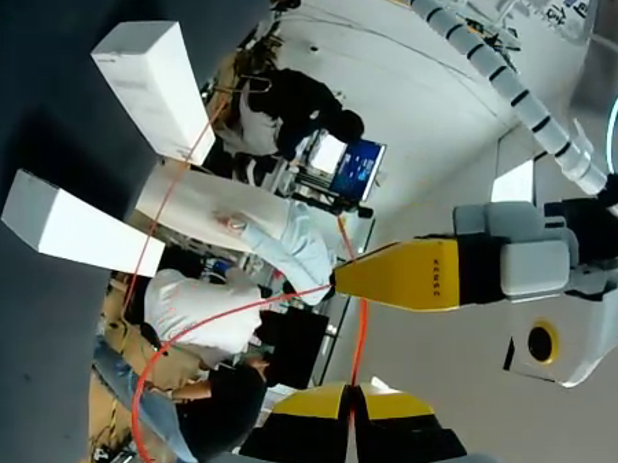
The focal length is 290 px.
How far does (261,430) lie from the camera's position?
0.062m

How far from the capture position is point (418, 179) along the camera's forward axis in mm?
4247

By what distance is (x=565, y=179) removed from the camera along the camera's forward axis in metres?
1.481

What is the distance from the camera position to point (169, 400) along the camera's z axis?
46.46 inches

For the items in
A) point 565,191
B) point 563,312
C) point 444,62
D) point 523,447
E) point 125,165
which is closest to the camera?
point 563,312

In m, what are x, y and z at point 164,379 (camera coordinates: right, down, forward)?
(-1.786, 1.663, 2.790)

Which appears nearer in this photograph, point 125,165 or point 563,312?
point 563,312

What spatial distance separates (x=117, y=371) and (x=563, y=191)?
10.075 feet

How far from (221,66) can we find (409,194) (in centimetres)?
386.7

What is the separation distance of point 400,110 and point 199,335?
9.700 feet

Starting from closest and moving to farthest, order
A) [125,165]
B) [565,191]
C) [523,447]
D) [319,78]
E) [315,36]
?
[125,165]
[523,447]
[565,191]
[315,36]
[319,78]

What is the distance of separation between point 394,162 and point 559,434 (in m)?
3.895

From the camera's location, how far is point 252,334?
1569 millimetres

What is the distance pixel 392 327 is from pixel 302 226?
3.151 meters

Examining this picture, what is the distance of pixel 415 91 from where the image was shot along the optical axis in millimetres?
2595

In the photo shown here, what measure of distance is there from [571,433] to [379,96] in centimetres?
337.5

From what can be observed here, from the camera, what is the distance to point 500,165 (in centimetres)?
249.1

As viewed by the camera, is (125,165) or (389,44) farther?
(389,44)

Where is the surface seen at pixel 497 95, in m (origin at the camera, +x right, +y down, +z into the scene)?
(1.720, -1.366, 2.111)

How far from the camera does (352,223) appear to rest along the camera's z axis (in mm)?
6326

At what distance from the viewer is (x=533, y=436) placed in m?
0.944

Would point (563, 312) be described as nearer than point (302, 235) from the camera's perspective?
Yes

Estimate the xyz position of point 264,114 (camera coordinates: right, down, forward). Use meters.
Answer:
(-0.291, -0.718, 1.677)
